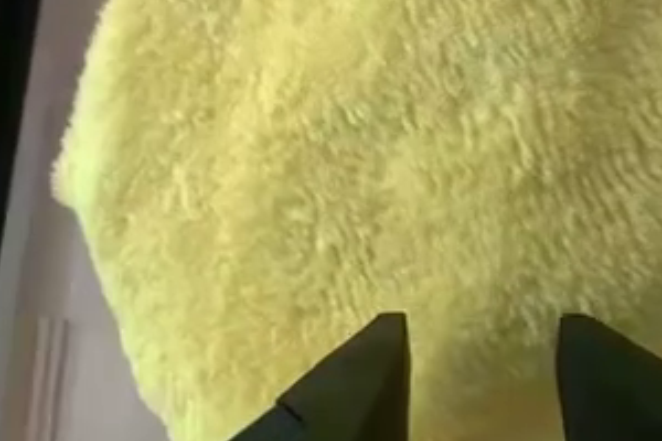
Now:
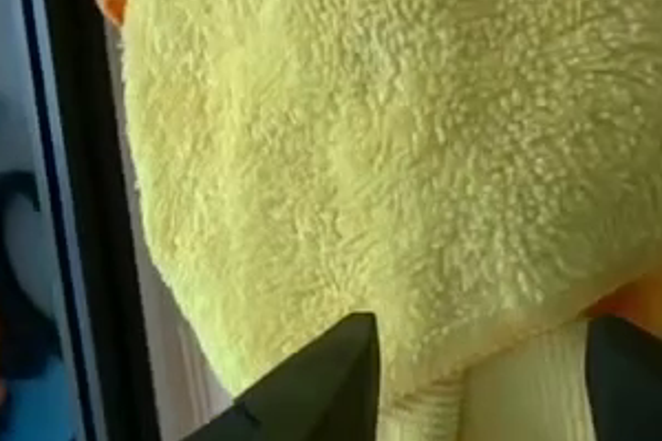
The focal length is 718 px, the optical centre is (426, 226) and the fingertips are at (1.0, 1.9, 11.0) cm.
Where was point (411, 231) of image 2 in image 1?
[483, 268]
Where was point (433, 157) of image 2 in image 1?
[530, 197]
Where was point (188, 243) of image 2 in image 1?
[149, 224]
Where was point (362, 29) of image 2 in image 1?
[478, 45]
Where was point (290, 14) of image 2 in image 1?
[386, 6]
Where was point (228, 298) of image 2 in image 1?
[197, 298]
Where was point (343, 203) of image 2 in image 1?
[393, 221]
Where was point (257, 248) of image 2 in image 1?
[254, 247]
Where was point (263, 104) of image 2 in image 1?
[313, 91]
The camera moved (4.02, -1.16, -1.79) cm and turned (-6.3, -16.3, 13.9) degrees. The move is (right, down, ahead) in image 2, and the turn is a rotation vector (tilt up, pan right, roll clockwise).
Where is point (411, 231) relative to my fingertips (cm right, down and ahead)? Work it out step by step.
Same point in image 1: (483, 268)
Lens distortion: small
Without the rotation = (483, 268) rotated by (6.3, 16.3, -13.9) degrees = (697, 147)
Disparity in x = 697 - 411 = 286 px
Pixels from centre = 697 - 426 = 271 px
Depth = (focal length * move right - pixels from centre * move ahead) / disparity = (718 * 4.02 - 271 * (-1.79)) / 286 = (2886.36 - (-485.09)) / 286 = 3371.45 / 286 = 11.8 cm
Right of the camera = (x - centre x) * depth / focal length = (411 - 426) * 11.8 / 718 = -0.2 cm
Down from the camera = (y - centre y) * depth / focal length = (231 - 226) * 11.8 / 718 = 0.1 cm
From the fingertips = (right, down, depth) - fingertips = (-0.2, 0.1, 11.8) - (1.0, 1.9, 11.0) = (-1.2, -1.8, 0.8) cm
Between the fingers? maybe
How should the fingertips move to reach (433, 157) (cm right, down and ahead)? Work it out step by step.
Same point in image 1: (530, 197)
Lens distortion: small
Without the rotation = (530, 197) rotated by (6.3, 16.3, -13.9) degrees = (733, 58)
Disparity in x = 733 - 433 = 300 px
Pixels from centre = 733 - 426 = 307 px
Depth = (focal length * move right - pixels from centre * move ahead) / disparity = (718 * 4.02 - 307 * (-1.79)) / 300 = (2886.36 - (-549.53)) / 300 = 3435.89 / 300 = 11.5 cm
Right of the camera = (x - centre x) * depth / focal length = (433 - 426) * 11.5 / 718 = 0.1 cm
Down from the camera = (y - centre y) * depth / focal length = (157 - 226) * 11.5 / 718 = -1.1 cm
From the fingertips = (right, down, depth) - fingertips = (0.1, -1.1, 11.5) - (1.0, 1.9, 11.0) = (-0.9, -3.0, 0.5) cm
Between the fingers? no
